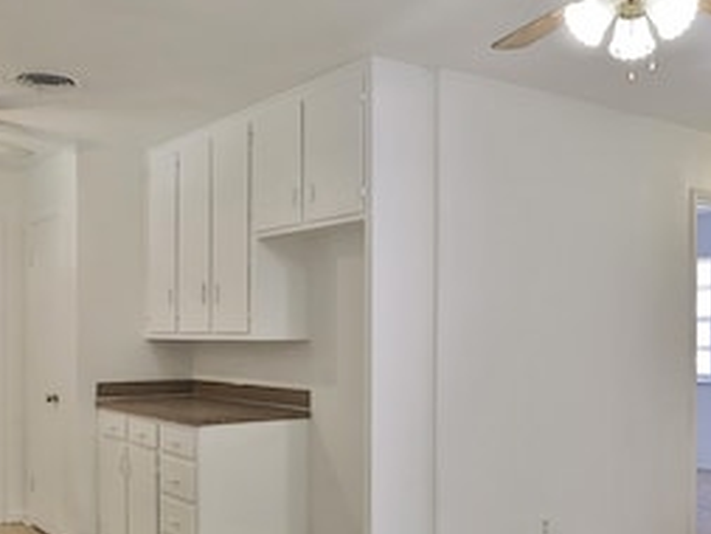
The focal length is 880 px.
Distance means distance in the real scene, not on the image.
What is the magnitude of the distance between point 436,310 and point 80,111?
7.03ft

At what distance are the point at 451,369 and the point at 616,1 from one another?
2034 millimetres

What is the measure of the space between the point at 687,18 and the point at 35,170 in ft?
16.2

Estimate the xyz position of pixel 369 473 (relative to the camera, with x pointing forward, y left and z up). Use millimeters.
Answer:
(3604, -65, -858)

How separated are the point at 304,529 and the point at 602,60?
2.69 m

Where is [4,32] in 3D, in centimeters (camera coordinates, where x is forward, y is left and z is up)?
(347, 129, 86)

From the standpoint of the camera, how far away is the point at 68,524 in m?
5.42

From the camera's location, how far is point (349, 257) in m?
4.34

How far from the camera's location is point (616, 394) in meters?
4.41

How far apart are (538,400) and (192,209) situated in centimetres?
223

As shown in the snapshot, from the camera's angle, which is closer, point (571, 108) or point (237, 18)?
point (237, 18)

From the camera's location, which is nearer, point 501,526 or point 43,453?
point 501,526

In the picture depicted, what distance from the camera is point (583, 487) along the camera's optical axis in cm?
424

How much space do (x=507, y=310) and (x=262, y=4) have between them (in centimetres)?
174

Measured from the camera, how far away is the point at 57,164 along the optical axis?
225 inches

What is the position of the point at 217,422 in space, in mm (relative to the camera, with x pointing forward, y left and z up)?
(4316, 657, -766)

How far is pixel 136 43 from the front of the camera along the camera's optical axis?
3.58 metres

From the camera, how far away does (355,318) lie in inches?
168

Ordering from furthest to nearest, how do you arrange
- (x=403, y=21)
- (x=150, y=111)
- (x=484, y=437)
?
(x=150, y=111) > (x=484, y=437) > (x=403, y=21)

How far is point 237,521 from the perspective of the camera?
427cm

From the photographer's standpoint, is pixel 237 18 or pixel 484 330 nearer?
pixel 237 18

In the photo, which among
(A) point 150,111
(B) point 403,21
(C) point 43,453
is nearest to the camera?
(B) point 403,21

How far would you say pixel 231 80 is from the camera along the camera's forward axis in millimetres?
4082
